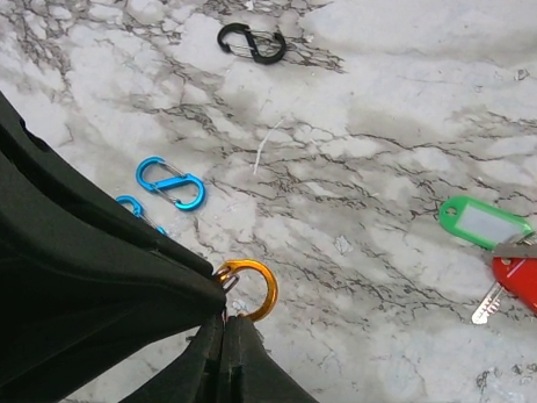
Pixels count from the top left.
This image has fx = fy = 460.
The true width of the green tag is 0.023 m.
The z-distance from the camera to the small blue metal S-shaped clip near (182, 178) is 0.289 m.
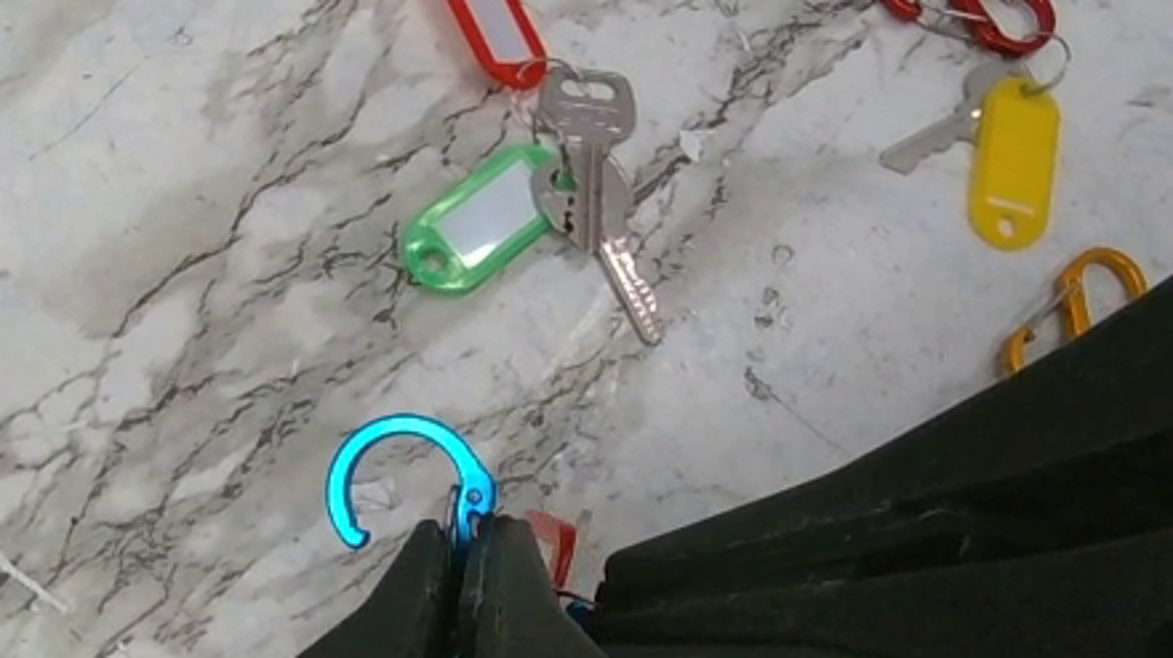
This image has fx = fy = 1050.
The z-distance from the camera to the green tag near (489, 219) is 0.257 m.
